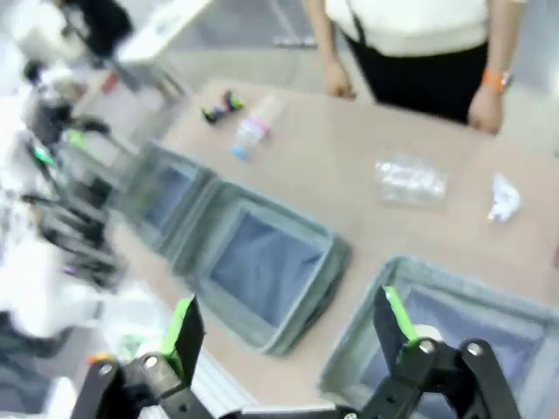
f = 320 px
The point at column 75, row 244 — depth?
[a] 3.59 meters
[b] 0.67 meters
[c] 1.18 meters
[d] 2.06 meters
[d]
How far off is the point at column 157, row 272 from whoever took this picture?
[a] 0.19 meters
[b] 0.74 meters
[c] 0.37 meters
[b]
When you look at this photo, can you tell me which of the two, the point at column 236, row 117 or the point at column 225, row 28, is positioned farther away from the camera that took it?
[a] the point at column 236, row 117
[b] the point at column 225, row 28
[b]
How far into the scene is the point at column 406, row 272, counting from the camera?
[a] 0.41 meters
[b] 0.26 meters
[a]
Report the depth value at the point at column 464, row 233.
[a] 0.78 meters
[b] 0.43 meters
[b]
